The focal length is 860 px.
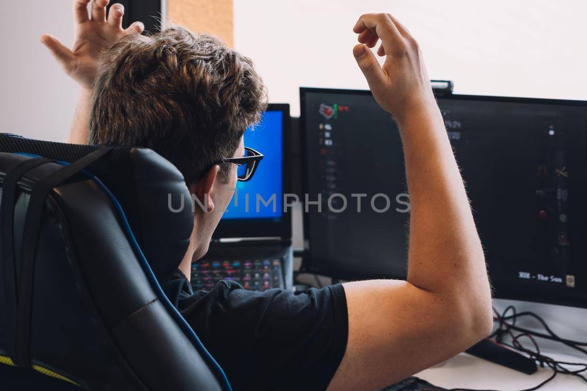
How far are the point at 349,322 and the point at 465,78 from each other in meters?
1.19

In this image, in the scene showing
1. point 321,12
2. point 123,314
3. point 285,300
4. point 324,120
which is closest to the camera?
point 123,314

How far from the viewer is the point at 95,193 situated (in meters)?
0.69

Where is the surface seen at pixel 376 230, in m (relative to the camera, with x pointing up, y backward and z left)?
(-0.07, -1.74, -0.17)

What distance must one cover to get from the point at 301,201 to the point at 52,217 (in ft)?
4.32

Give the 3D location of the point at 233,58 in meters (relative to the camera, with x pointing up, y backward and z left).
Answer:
(0.15, -0.96, 0.07)

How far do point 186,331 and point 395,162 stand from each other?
104cm

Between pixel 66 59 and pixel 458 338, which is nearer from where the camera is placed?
pixel 458 338

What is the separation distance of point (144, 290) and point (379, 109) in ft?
3.53

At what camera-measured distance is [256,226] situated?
191cm

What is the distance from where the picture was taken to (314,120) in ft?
5.86

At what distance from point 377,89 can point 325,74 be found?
1.26 meters

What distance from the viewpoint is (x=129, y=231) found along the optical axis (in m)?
0.71

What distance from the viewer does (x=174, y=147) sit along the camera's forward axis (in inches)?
36.0

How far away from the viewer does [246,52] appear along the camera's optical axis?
2.30m

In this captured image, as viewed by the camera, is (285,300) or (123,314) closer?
(123,314)

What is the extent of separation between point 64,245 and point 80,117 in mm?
765

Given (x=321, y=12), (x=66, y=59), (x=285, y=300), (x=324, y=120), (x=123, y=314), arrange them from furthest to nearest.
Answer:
(x=321, y=12), (x=324, y=120), (x=66, y=59), (x=285, y=300), (x=123, y=314)

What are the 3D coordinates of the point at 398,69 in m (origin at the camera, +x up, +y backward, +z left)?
(0.14, -0.94, -0.11)

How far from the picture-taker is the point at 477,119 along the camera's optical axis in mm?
1596

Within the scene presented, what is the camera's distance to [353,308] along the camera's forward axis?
894mm

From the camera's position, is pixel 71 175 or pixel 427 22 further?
pixel 427 22

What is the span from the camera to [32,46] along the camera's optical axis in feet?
7.74
